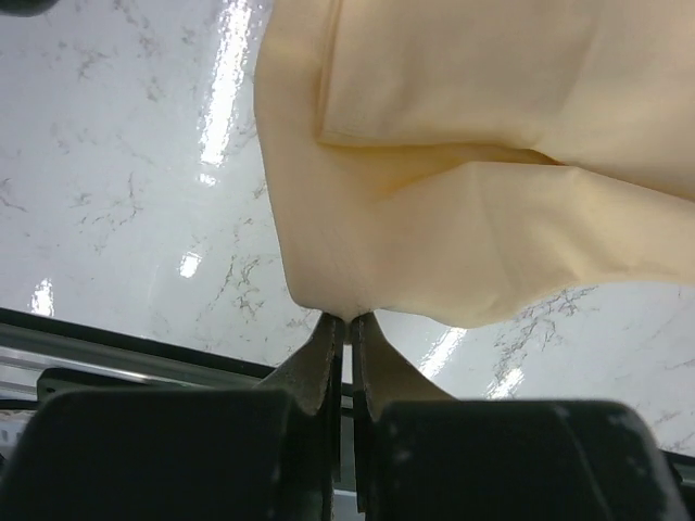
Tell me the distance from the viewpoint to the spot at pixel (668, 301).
12.0 in or so.
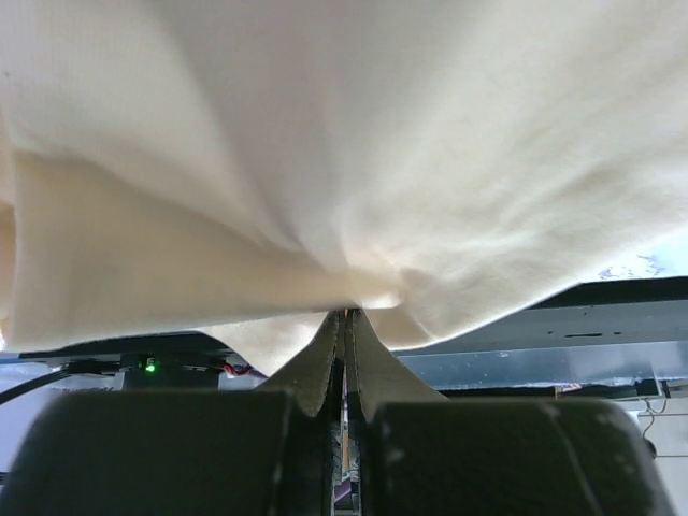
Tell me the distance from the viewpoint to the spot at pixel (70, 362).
12.4 in or so.
